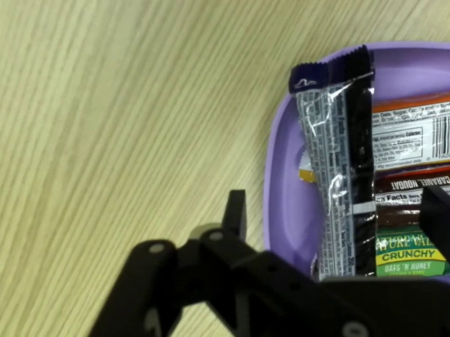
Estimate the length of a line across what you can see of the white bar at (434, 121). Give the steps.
Real size: about 4.2 cm
Edges: (431, 95), (441, 163)
Size in pixels = sqrt((441 - 431)^2 + (163 - 95)^2) = 69 px
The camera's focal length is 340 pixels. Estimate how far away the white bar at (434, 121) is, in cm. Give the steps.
Depth = focal length * real size / size in pixels = 340 * 4.2 / 69 = 20.7 cm
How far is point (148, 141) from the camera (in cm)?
22.6
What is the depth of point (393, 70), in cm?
21.5
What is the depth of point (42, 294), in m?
0.26
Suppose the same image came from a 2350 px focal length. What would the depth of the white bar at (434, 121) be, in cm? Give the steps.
Depth = focal length * real size / size in pixels = 2350 * 4.2 / 69 = 143.0 cm
